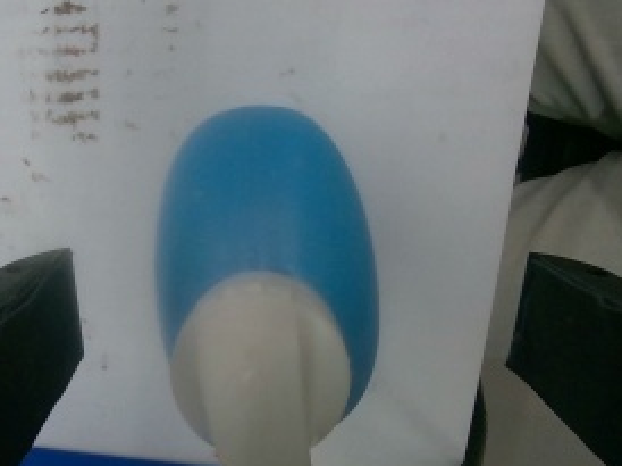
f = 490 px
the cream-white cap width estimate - 3.1 cm.
